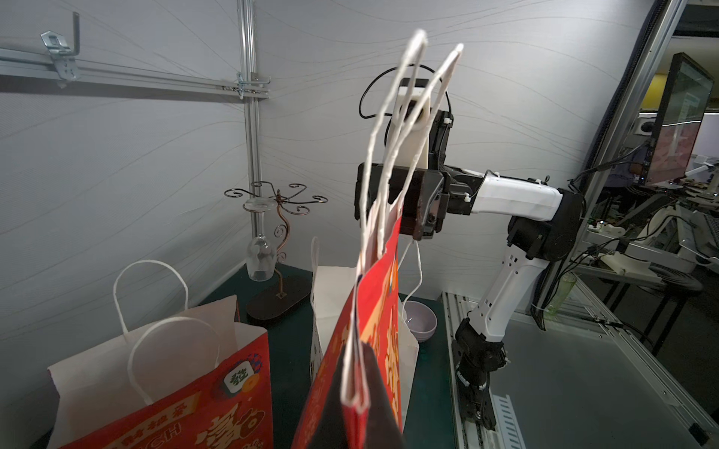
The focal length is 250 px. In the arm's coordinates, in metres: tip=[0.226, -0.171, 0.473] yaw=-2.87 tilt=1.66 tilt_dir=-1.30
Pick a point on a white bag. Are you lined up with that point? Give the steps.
White bag: pixel (93, 381)
Going straight down, the gripper lands at: (355, 359)
Gap right in the picture: about -0.278 m
Gap up in the picture: about 0.128 m, ignoring height (the point only appears below the landing spot because of the viewpoint)
Picture right, in the arm's axes = (cos(yaw), sin(yaw)) = (cos(-2.87), sin(-2.87)) = (-0.963, -0.268)
Picture up, in the arm's axes = (-sin(yaw), cos(yaw)) = (0.268, -0.963)
Move = gap right * picture right + gap up * picture up = -0.278 * (-0.963, -0.268) + 0.128 * (0.268, -0.963) = (0.302, -0.049) m
New position = tip + move = (0.226, -0.171) + (0.302, -0.049) = (0.528, -0.220) m
Length of the move = sqrt(0.302^2 + (-0.049)^2) = 0.306 m
Lined up (within 0.02 m)? 0.306 >= 0.02, so no
